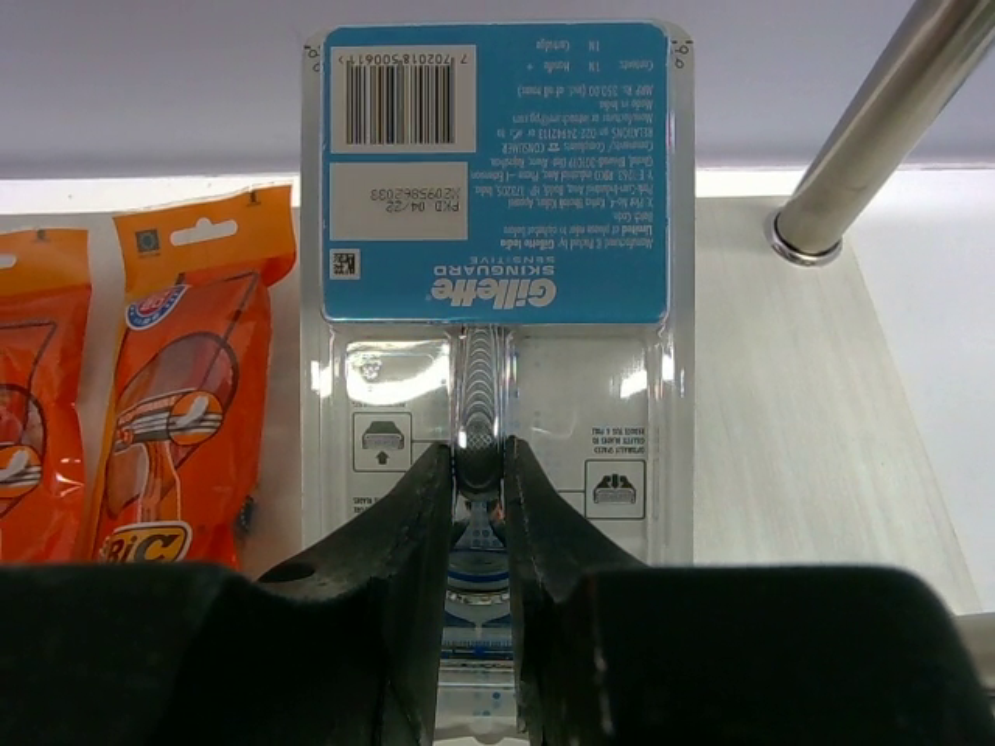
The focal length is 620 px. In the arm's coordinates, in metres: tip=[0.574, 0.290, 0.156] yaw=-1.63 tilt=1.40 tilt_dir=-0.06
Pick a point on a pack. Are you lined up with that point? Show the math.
Pack: pixel (499, 170)
Going straight down, the gripper lands at: (479, 458)
Offset right in the image ≈ 0.006 m
Offset up in the image ≈ 0.055 m
Image right, in the arm's axes = (cos(yaw), sin(yaw)) = (cos(-1.63), sin(-1.63)) = (-0.059, -0.998)
Image up, in the arm's axes = (-sin(yaw), cos(yaw)) = (0.998, -0.059)
Move = offset right × image right + offset up × image up = 0.006 × (-0.059, -0.998) + 0.055 × (0.998, -0.059) = (0.055, -0.009) m
New position = tip + move = (0.574, 0.290) + (0.055, -0.009) = (0.629, 0.281) m
Distance to move = √(0.055² + (-0.009)²) = 0.056 m
Lined up (within 0.02 m)? 0.056 ≥ 0.02, so no
